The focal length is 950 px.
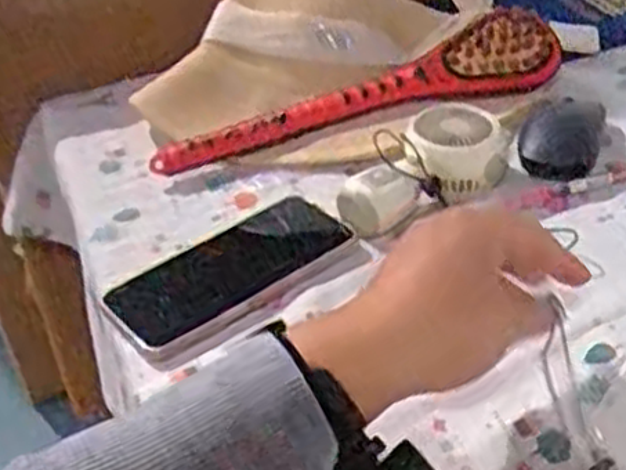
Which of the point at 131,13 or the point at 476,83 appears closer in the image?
the point at 476,83

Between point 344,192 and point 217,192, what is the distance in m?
0.113

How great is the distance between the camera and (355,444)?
388mm

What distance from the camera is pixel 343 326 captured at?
388 mm

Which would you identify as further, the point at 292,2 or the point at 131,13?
the point at 131,13

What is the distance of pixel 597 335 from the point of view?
539mm

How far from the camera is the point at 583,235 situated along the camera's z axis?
0.609m

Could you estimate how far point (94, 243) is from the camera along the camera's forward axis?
0.677 m

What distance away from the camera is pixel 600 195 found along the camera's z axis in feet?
2.125

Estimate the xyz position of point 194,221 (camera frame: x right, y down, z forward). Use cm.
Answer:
(-8.4, -1.0, 68.6)

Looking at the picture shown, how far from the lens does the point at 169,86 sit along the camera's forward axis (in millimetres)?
793

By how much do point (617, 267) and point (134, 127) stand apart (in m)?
0.422

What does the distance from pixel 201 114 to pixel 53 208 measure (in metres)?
0.175

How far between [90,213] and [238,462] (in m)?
0.389

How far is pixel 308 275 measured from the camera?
1.997 ft

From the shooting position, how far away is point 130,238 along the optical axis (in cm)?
68.5

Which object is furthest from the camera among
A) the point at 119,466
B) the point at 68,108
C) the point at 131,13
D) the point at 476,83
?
the point at 131,13

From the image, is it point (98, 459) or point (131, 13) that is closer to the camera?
point (98, 459)

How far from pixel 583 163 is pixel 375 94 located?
0.175 metres

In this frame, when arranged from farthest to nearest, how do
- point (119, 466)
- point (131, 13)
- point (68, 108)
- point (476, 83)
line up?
point (131, 13) → point (68, 108) → point (476, 83) → point (119, 466)

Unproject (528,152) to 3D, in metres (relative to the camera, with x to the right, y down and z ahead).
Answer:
(0.156, -0.060, 0.673)

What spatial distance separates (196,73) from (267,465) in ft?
1.583

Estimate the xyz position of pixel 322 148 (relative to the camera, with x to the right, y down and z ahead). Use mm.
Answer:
(8, -67, 731)
